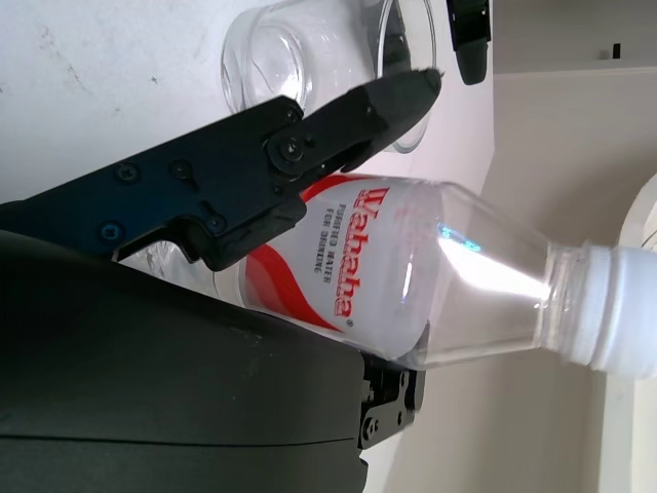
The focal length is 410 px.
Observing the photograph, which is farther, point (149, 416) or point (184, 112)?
point (184, 112)

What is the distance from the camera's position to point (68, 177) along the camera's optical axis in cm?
12.7

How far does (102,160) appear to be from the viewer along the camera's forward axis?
135 millimetres

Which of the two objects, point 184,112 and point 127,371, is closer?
point 127,371

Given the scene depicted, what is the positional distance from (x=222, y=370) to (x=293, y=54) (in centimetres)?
18.2

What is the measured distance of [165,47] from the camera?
0.494ft

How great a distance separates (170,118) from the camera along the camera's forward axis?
0.512ft

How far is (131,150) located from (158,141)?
12mm

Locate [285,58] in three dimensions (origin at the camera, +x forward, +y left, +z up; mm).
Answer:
(199, 25, 94)

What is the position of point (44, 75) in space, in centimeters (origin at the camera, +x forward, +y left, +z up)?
(11.7, 8.6, 5.0)

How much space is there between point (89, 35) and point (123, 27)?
0.044 ft

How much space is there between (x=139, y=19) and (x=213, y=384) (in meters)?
0.138

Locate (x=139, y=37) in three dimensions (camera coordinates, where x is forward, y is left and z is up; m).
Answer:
(0.141, 0.070, 0.074)

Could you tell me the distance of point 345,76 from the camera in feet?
0.819

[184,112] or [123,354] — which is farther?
[184,112]

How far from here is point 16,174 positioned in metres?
0.115

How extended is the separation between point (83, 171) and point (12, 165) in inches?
0.77

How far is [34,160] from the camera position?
118 millimetres

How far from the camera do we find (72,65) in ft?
0.404

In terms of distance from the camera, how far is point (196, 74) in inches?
6.46
